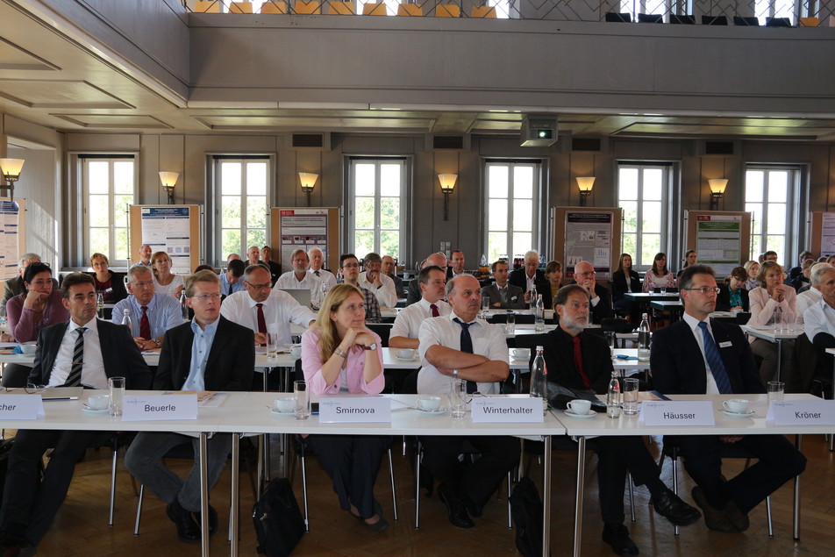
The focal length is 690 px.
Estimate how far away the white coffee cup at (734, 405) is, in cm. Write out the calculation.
Edges: (722, 406), (749, 406)
Actual size ≈ 12.4 cm
Apparent size = 749 − 722 = 27 px
Distance = focal length × actual size / apparent size = 690 × 12.4 / 27 = 316.9 cm
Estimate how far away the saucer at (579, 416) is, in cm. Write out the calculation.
Edges: (563, 413), (597, 414)
Actual size ≈ 15.0 cm
Apparent size = √((597 − 563)² + (414 − 413)²) = 34 px
Distance = focal length × actual size / apparent size = 690 × 15.0 / 34 = 304.4 cm
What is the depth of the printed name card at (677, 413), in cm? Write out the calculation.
Edges: (639, 413), (713, 413)
Actual size ≈ 32.3 cm
Apparent size = 713 − 639 = 74 px
Distance = focal length × actual size / apparent size = 690 × 32.3 / 74 = 301.2 cm
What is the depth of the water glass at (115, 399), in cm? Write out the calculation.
Edges: (116, 377), (116, 417)
Actual size ≈ 18.7 cm
Apparent size = 417 − 377 = 40 px
Distance = focal length × actual size / apparent size = 690 × 18.7 / 40 = 322.6 cm
